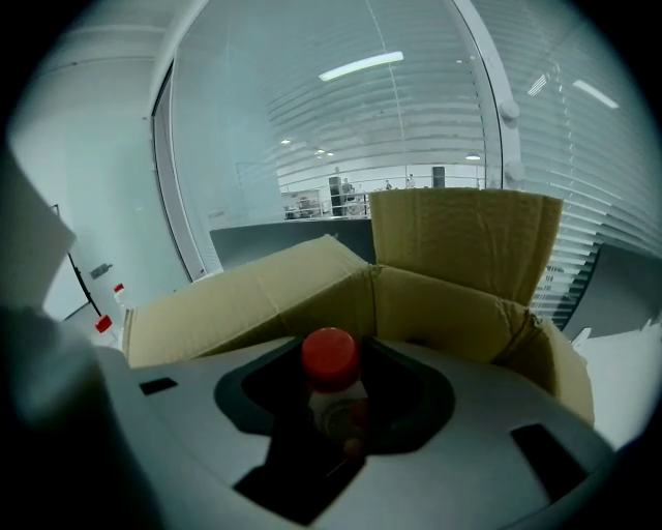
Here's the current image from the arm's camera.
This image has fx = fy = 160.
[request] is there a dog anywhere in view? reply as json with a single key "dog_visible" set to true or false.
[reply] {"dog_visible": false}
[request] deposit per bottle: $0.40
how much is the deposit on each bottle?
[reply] the deposit is $0.40 per bottle.
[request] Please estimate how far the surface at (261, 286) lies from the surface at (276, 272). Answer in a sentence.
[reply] The distance separating the surface at (261, 286) and the surface at (276, 272) is roughly 25 mm.
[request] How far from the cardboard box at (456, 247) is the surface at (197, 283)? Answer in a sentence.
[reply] A string stretched from the surface at (197, 283) to the cardboard box at (456, 247) would measure 269 mm.
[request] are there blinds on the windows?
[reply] yes, there are horizontal slatted blinds on the windows.
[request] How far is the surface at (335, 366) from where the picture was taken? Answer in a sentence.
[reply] Relative to the camera, the surface at (335, 366) sits at a depth of 75 mm.
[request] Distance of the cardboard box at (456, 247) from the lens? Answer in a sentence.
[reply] Relative to the camera, the cardboard box at (456, 247) sits at a depth of 115 mm.
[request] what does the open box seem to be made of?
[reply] it looks like it's made of brown corrugated cardboard.
